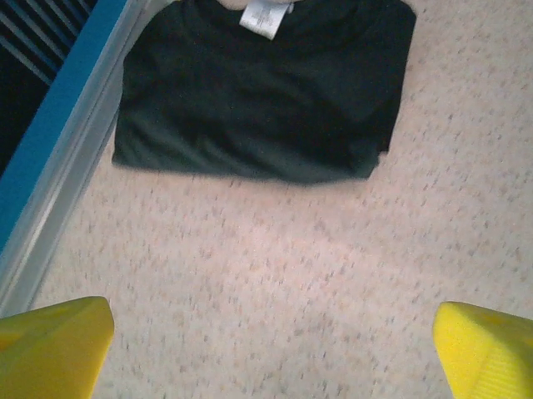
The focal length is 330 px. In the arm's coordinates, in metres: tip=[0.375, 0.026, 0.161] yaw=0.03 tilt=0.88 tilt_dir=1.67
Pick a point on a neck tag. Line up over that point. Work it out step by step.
Neck tag: pixel (266, 14)
Spot straight below the gripper: (291, 330)
Gap right in the picture ≈ -0.011 m
Gap up in the picture ≈ 0.233 m
Picture right, in the arm's axes = (cos(yaw), sin(yaw)) = (cos(0.03), sin(0.03)) = (1.000, 0.030)
Picture up, in the arm's axes = (-sin(yaw), cos(yaw)) = (-0.030, 1.000)
Move = gap right × picture right + gap up × picture up = -0.011 × (1.000, 0.030) + 0.233 × (-0.030, 1.000) = (-0.018, 0.233) m
New position = tip + move = (0.375, 0.026) + (-0.018, 0.233) = (0.357, 0.259) m
Length of the move = √((-0.018)² + 0.233²) = 0.234 m
Lined up before the move (within 0.02 m)? 0.234 ≥ 0.02, so no
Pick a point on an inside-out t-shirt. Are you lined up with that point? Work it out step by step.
Inside-out t-shirt: pixel (258, 100)
Spot straight below the gripper: (291, 330)
Gap right in the picture ≈ -0.020 m
Gap up in the picture ≈ 0.169 m
Picture right, in the arm's axes = (cos(yaw), sin(yaw)) = (cos(0.03), sin(0.03)) = (1.000, 0.030)
Picture up, in the arm's axes = (-sin(yaw), cos(yaw)) = (-0.030, 1.000)
Move = gap right × picture right + gap up × picture up = -0.020 × (1.000, 0.030) + 0.169 × (-0.030, 1.000) = (-0.025, 0.168) m
New position = tip + move = (0.375, 0.026) + (-0.025, 0.168) = (0.350, 0.194) m
Length of the move = √((-0.025)² + 0.168²) = 0.170 m
Lined up (within 0.02 m)? 0.170 ≥ 0.02, so no
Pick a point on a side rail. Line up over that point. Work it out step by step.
Side rail: pixel (59, 166)
Spot straight below the gripper: (291, 330)
Gap right in the picture ≈ -0.222 m
Gap up in the picture ≈ 0.148 m
Picture right, in the arm's axes = (cos(yaw), sin(yaw)) = (cos(0.03), sin(0.03)) = (1.000, 0.030)
Picture up, in the arm's axes = (-sin(yaw), cos(yaw)) = (-0.030, 1.000)
Move = gap right × picture right + gap up × picture up = -0.222 × (1.000, 0.030) + 0.148 × (-0.030, 1.000) = (-0.226, 0.141) m
New position = tip + move = (0.375, 0.026) + (-0.226, 0.141) = (0.149, 0.167) m
Length of the move = √((-0.226)² + 0.141²) = 0.266 m
Lined up before the move (within 0.02 m)? 0.266 ≥ 0.02, so no
